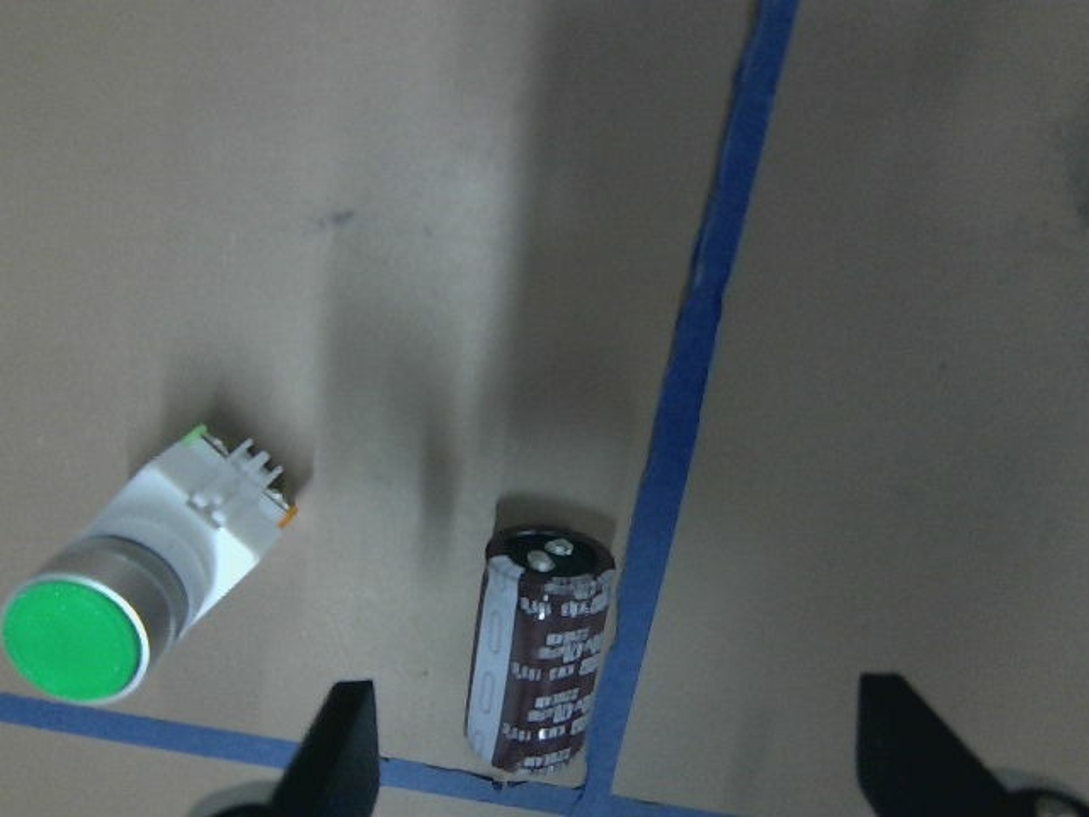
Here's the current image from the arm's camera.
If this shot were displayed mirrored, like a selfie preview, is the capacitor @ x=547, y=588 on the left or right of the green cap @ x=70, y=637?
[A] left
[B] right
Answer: A
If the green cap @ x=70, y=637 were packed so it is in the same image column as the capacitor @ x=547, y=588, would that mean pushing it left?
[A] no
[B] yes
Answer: A
